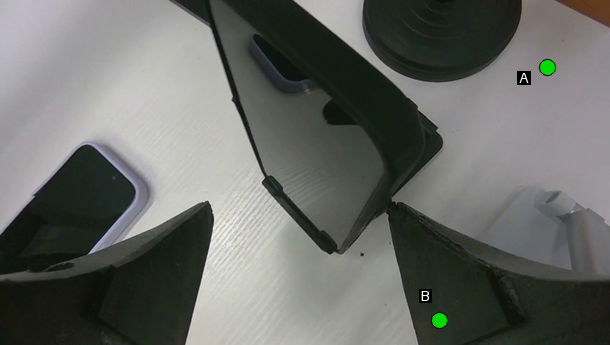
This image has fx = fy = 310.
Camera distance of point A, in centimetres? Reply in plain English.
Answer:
Looks like 22 cm.
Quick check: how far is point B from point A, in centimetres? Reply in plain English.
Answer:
roughly 22 cm
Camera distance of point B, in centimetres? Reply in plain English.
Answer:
9 cm, roughly.
